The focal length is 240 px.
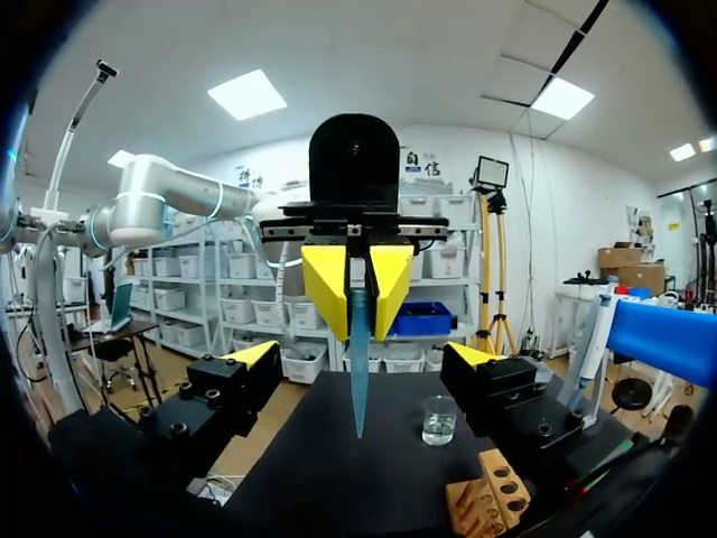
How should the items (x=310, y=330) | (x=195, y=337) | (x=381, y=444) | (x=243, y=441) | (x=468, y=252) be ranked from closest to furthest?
(x=381, y=444) → (x=243, y=441) → (x=310, y=330) → (x=468, y=252) → (x=195, y=337)

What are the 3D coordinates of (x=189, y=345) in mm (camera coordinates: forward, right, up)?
(2086, -2029, -983)

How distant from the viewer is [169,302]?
216.9 cm

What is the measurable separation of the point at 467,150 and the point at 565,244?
1.64m

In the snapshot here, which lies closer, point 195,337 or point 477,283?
point 477,283

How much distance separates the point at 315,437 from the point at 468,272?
204.4 cm

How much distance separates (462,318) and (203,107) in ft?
10.91

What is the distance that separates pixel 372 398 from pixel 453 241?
1301 mm

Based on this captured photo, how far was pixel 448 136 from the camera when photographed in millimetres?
2261

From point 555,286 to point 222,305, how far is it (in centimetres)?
360.2

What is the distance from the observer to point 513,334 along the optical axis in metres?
2.12

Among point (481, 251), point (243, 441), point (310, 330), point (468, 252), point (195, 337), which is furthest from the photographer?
point (195, 337)

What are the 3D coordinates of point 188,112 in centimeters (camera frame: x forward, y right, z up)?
(158.4, -183.0, 156.1)

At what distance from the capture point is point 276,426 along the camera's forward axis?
1237 millimetres

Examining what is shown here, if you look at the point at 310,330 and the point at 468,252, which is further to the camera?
the point at 468,252

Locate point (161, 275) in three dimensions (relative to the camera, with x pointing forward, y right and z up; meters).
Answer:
(2.136, -2.500, -0.167)

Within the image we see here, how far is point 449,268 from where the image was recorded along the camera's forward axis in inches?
66.22

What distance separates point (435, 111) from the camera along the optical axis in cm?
203.7

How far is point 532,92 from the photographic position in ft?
4.45

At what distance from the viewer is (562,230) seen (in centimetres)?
206.9

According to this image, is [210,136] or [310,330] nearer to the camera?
[310,330]

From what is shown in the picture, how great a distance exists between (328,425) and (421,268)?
1415 mm

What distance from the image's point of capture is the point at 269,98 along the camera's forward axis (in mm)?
1674
